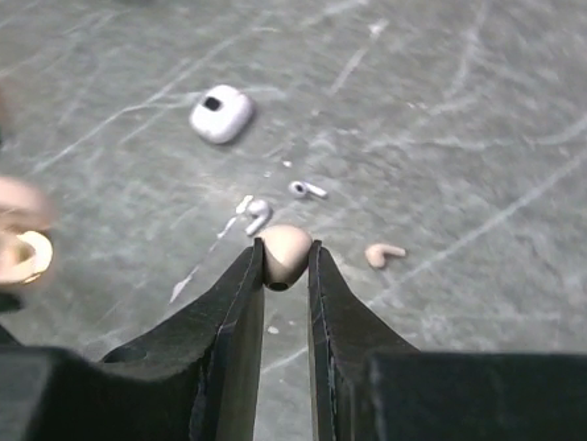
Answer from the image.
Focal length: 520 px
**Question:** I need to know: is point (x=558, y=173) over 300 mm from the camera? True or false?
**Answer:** True.

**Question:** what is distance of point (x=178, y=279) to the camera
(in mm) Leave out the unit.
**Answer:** 437

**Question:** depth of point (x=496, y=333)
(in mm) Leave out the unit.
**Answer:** 382

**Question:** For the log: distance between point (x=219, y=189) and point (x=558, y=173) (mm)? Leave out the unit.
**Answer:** 283

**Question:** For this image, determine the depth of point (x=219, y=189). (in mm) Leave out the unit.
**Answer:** 458

